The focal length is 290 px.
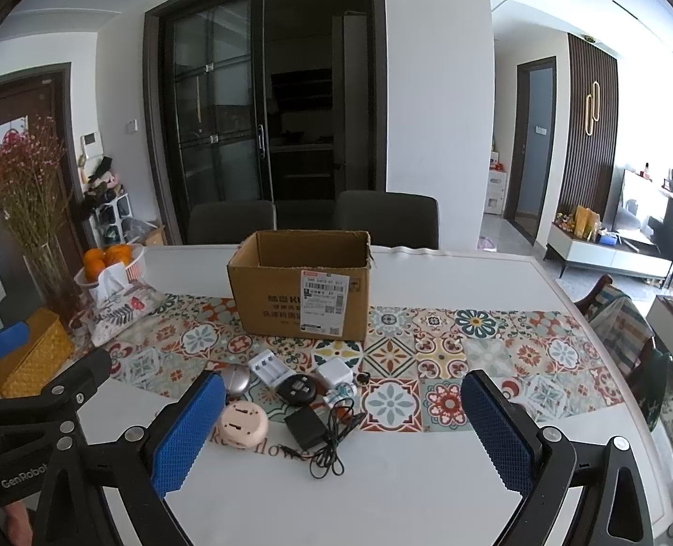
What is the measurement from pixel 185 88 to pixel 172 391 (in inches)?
76.79

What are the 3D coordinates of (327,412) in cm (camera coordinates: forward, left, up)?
(38.2, 1.4, -19.9)

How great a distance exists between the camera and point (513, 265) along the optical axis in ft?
2.45

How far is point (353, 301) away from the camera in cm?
46.2

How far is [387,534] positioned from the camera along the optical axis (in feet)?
0.73

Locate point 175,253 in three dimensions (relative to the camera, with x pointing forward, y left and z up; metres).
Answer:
(0.886, 0.551, 0.074)

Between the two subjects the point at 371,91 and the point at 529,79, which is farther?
the point at 529,79

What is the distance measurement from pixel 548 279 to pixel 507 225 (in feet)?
9.89

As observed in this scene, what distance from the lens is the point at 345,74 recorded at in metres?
1.47

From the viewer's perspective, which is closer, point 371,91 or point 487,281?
point 487,281

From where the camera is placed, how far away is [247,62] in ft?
4.51

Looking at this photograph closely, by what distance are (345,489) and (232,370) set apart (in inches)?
9.83

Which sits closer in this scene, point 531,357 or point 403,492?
point 403,492

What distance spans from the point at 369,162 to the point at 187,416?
5.966 feet

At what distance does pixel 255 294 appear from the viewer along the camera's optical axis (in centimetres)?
48.1

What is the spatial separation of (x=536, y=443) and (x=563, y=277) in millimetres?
2840

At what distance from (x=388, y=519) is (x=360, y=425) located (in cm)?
14.5

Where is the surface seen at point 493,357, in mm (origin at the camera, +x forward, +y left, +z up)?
(455, -286, -151)

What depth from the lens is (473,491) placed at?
255 millimetres

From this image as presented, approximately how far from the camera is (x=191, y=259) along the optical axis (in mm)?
846

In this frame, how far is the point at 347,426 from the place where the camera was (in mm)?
341

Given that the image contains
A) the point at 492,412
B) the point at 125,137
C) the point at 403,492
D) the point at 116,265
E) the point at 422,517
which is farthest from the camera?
the point at 125,137

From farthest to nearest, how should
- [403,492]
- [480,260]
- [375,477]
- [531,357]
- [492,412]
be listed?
[480,260]
[531,357]
[375,477]
[403,492]
[492,412]
